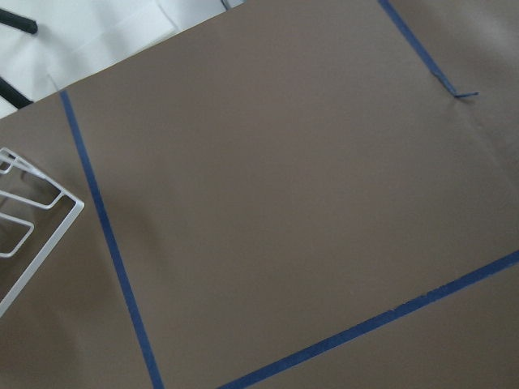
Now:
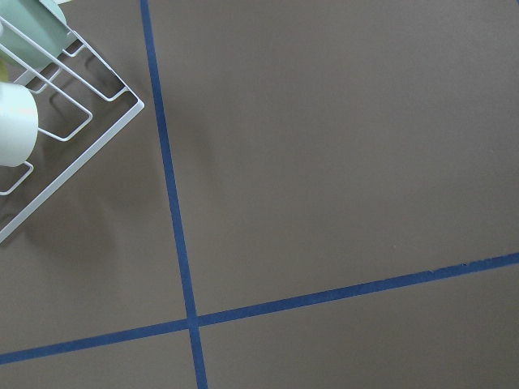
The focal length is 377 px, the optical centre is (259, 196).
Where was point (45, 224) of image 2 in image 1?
[1, 346]
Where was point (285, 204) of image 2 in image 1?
[238, 273]
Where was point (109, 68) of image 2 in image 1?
[44, 176]
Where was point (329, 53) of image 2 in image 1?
[250, 119]
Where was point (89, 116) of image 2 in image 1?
[30, 227]
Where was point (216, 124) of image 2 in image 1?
[157, 208]
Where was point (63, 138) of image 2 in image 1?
[7, 254]
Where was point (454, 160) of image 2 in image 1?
[387, 196]
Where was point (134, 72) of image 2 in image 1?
[69, 175]
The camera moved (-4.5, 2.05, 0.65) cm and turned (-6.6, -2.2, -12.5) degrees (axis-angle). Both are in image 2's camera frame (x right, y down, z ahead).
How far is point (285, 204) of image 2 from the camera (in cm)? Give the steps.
Match in image 1: (238, 273)
Lens distortion: small
Without the rotation = (238, 273) rotated by (6.6, 2.2, 12.5) degrees = (241, 224)
Disparity in x = 241 - 285 = -44 px
Pixels from centre = 241 - 259 = -18 px
Depth = (focal length × move right - pixels from centre × move ahead) / disparity = (377 × (-4.5) - (-18) × 0.65) / (-44) = (-1696.5 - (-11.7)) / (-44) = -1684.8 / (-44) = 38.3 cm
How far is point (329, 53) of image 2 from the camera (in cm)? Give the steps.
Match in image 1: (250, 119)
Lens distortion: small
Without the rotation = (250, 119) rotated by (6.6, 2.2, 12.5) degrees = (287, 74)
Disparity in x = 287 - 329 = -42 px
Pixels from centre = 287 - 259 = 28 px
Depth = (focal length × move right - pixels from centre × move ahead) / disparity = (377 × (-4.5) - 28 × 0.65) / (-42) = (-1696.5 - 18.2) / (-42) = -1714.7 / (-42) = 40.8 cm
